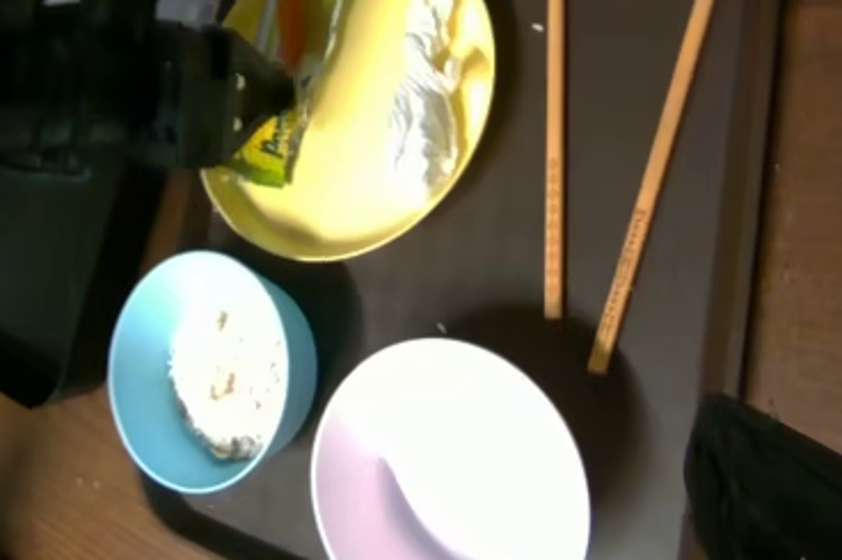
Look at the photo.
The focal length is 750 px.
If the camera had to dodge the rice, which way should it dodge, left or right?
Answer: Right
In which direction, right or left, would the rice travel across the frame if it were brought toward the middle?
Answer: Right
